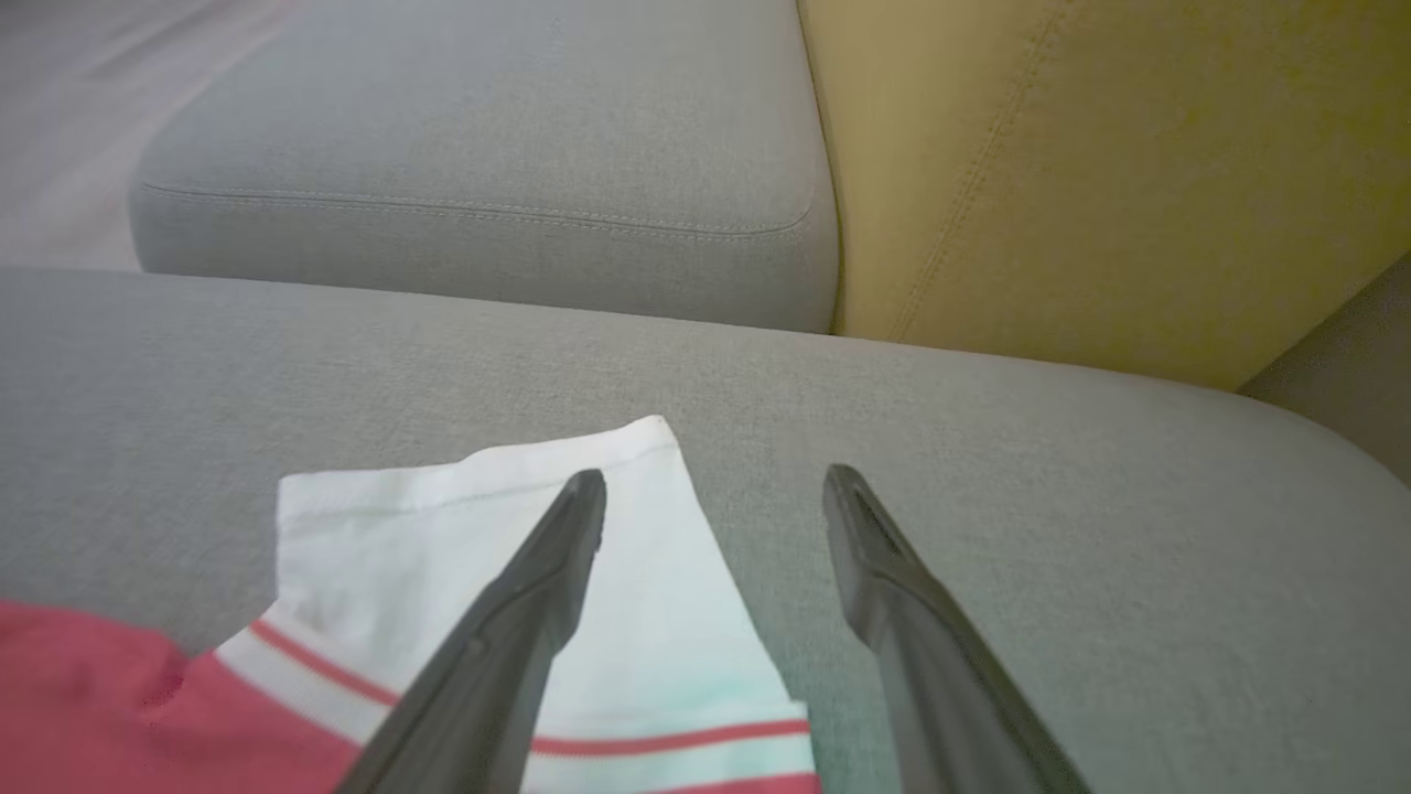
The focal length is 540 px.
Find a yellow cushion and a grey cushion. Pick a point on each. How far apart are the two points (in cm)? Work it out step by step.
Yellow cushion: pixel (1124, 163), depth ≈ 27.1 cm
Grey cushion: pixel (551, 152), depth ≈ 39.7 cm
Gap across the image ≈ 33.6 cm
Depth gap = 39.7 − 27.1 = 12.6 cm
Straight-line distance = √(gap across the image² + depth gap²) = √(33.6² + 12.6²) = 35.9 cm
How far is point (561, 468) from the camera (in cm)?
19.8
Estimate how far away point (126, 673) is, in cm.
13.8
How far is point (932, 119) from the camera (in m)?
0.322
